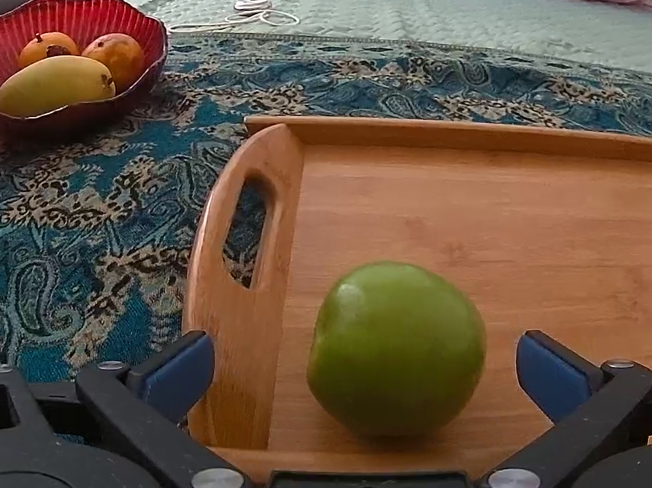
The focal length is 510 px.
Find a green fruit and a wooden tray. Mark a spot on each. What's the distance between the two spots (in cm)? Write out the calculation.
Green fruit: at (396, 357), depth ≈ 13.3 cm
Wooden tray: at (540, 219), depth ≈ 28.5 cm
Offset across the image ≈ 9.9 cm
Depth offset = 28.5 - 13.3 = 15.2 cm
Total distance = sqrt(offset across the image^2 + depth offset^2) = sqrt(9.9^2 + 15.2^2) = 18.1 cm
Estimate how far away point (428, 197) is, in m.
0.30
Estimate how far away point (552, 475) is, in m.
0.06
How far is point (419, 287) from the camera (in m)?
0.14
